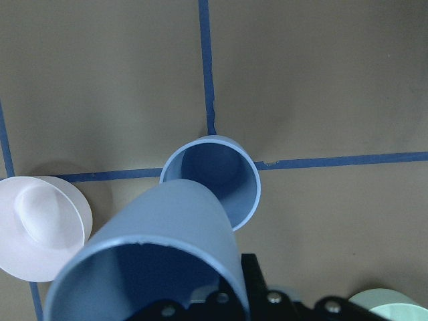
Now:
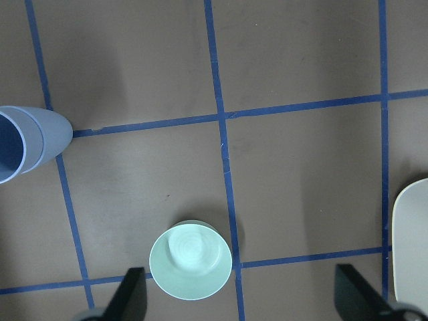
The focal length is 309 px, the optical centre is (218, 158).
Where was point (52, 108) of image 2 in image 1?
[216, 131]
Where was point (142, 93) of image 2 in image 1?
[341, 118]
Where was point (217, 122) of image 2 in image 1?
out of view
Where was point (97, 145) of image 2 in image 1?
[269, 183]
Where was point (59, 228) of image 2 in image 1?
hidden
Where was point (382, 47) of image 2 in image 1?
out of view
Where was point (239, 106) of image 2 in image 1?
out of view
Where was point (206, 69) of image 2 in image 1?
out of view
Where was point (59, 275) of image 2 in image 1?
out of view
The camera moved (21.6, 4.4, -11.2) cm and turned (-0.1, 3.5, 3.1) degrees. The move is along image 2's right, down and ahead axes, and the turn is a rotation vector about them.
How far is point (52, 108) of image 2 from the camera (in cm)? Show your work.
Same point in image 1: (216, 131)
Lens distortion: small
With the camera's turn undone = (216, 131) rotated by (0.1, -3.5, -3.1) degrees = (196, 131)
Disparity in x = 196 - 52 = 144 px
Pixels from centre = 196 - 218 = -22 px
Depth = (focal length * move right - pixels from centre * move ahead) / disparity = (309 * 21.6 - (-22) * (-11.2)) / 144 = (6674.4 - 246.4) / 144 = 6428 / 144 = 44.6 cm
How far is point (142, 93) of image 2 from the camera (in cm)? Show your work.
Same point in image 1: (341, 118)
Lens distortion: small
With the camera's turn undone = (341, 118) rotated by (0.1, -3.5, -3.1) degrees = (317, 112)
Disparity in x = 317 - 142 = 175 px
Pixels from centre = 317 - 218 = 99 px
Depth = (focal length * move right - pixels from centre * move ahead) / disparity = (309 * 21.6 - 99 * (-11.2)) / 175 = (6674.4 - (-1108.8)) / 175 = 7783.2 / 175 = 44.5 cm
